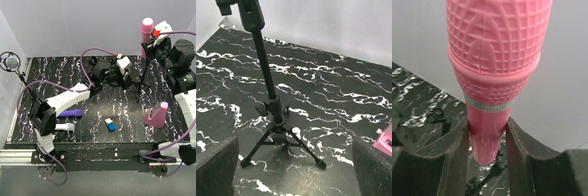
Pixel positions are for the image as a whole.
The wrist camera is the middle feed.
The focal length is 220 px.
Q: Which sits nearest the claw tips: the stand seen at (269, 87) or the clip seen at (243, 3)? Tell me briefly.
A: The nearer one: the clip.
